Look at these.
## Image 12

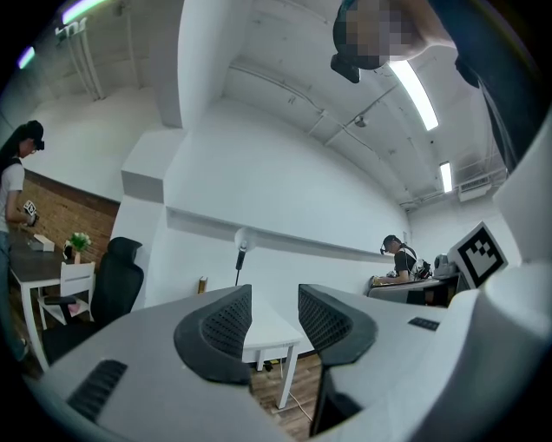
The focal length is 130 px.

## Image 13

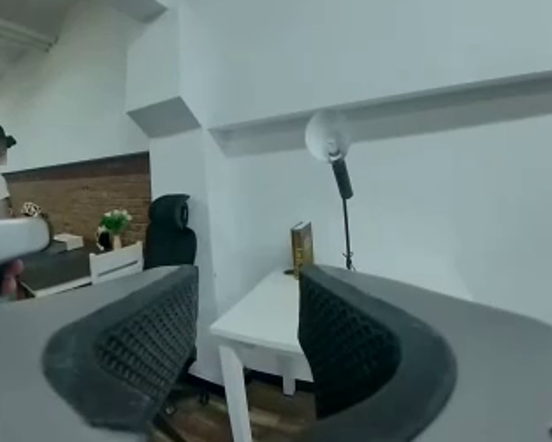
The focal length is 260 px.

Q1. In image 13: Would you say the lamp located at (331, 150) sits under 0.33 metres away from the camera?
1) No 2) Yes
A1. 1

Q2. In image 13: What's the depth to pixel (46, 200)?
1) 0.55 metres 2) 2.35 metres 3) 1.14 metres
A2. 2

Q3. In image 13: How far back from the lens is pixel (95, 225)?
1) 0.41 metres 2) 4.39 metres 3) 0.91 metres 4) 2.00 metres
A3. 4

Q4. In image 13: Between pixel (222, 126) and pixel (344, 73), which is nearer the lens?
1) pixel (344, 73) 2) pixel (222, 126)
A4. 1

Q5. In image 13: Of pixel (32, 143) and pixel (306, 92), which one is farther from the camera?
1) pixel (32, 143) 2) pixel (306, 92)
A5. 1

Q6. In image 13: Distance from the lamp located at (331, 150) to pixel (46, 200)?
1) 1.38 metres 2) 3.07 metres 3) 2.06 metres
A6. 2

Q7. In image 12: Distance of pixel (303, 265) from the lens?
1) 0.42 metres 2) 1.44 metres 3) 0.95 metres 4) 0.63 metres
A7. 2

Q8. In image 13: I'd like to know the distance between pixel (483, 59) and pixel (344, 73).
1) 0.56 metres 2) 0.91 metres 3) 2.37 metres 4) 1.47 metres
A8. 1

